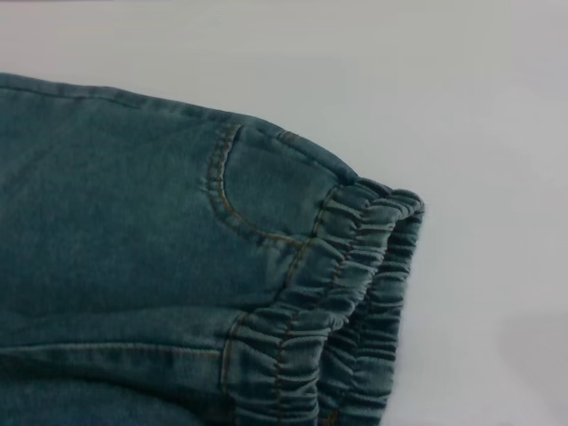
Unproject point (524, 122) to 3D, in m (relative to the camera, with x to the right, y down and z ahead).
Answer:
(0.147, -0.058, 0.339)

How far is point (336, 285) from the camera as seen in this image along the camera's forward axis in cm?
27.2

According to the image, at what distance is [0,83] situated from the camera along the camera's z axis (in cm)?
41.1

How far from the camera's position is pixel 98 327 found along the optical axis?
0.867ft

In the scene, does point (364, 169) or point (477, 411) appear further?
point (364, 169)

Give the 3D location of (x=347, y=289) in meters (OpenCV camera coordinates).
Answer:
(0.029, 0.037, 0.268)

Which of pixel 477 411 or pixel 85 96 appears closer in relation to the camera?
pixel 477 411

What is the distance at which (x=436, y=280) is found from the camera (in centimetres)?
29.1

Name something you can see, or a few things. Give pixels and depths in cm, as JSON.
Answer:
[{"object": "waist", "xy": [354, 292], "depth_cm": 26.6}, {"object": "pocket", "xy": [258, 191], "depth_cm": 32.3}, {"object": "waistband", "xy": [366, 232], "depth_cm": 28.4}]

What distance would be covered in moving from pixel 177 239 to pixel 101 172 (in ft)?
0.26

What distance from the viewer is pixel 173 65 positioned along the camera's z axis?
1.336 ft

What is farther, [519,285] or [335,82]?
[335,82]

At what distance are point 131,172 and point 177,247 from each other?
67 mm

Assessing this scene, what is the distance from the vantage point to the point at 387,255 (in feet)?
0.97

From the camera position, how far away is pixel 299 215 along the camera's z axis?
307 mm

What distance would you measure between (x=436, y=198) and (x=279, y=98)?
13.2cm

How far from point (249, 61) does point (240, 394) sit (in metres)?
0.25

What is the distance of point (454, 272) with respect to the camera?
292 mm
